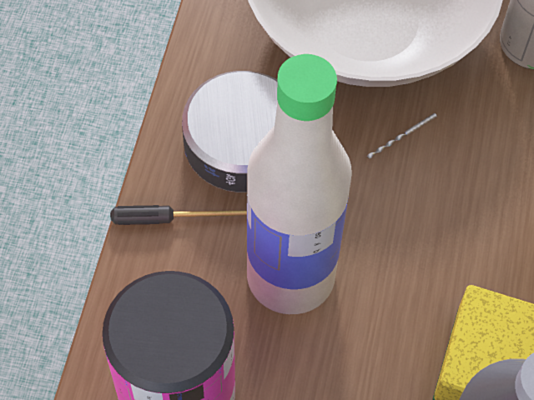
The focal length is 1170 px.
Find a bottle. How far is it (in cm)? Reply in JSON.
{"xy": [297, 192], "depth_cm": 64.7}
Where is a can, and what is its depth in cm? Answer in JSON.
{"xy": [228, 126], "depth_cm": 80.9}
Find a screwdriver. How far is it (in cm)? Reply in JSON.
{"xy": [158, 214], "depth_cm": 80.0}
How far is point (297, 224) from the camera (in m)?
0.667
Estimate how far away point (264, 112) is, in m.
0.815
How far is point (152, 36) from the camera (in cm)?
205.5
